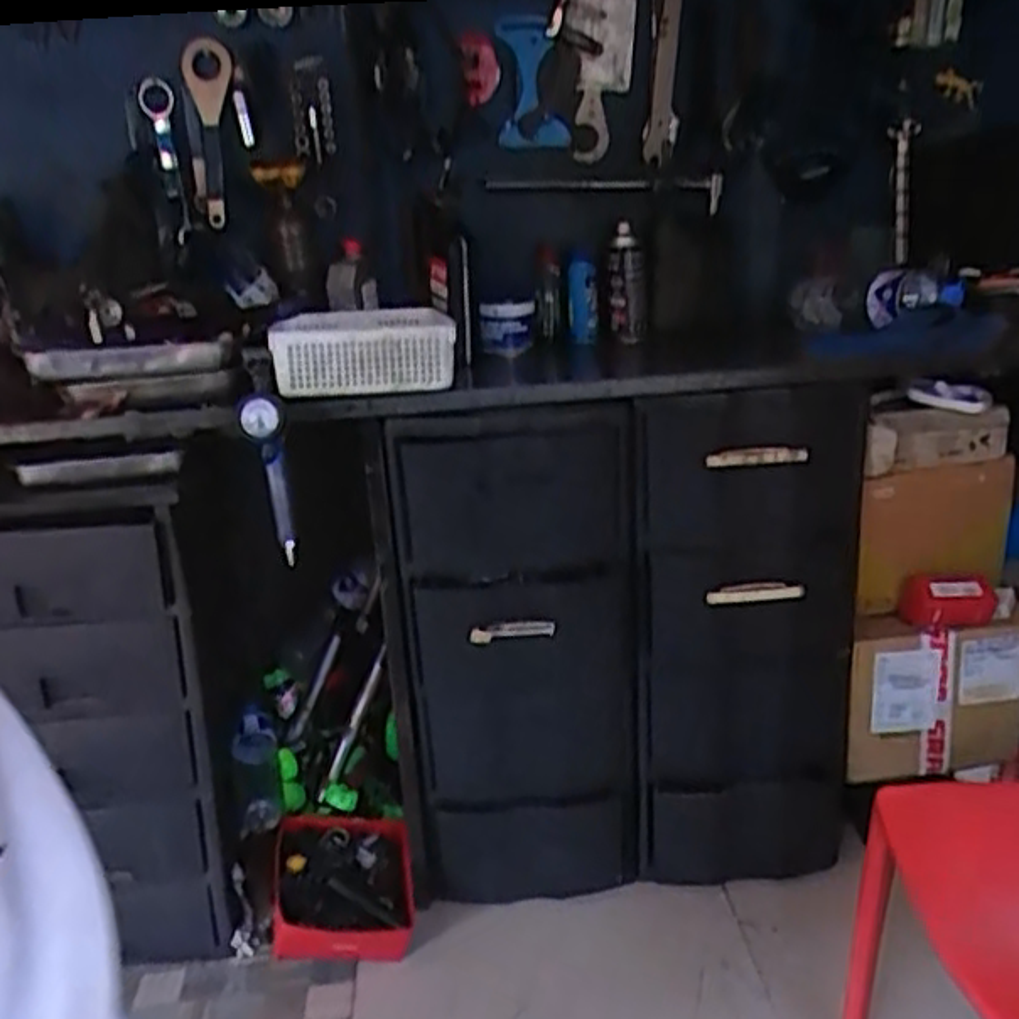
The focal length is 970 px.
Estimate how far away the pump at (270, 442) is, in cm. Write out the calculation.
Edge pixels: (243, 400), (296, 564)
Physical size across the line of sight ≈ 21.9 cm
Apparent size = sqrt((296 - 243)^2 + (564 - 400)^2) = 172 px
Depth = focal length * physical size / apparent size = 970 * 21.9 / 172 = 123.5 cm
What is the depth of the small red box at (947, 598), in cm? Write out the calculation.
Edge pixels: (898, 599), (998, 603)
Physical size across the line of sight ≈ 15.0 cm
Apparent size = sqrt((998 - 898)^2 + (603 - 599)^2) = 100 px
Depth = focal length * physical size / apparent size = 970 * 15.0 / 100 = 145.5 cm
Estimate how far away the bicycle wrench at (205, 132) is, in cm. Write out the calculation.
Edge pixels: (211, 36), (211, 229)
Physical size across the line of sight ≈ 30.0 cm
Apparent size = 229 - 36 = 193 px
Depth = focal length * physical size / apparent size = 970 * 30.0 / 193 = 150.8 cm
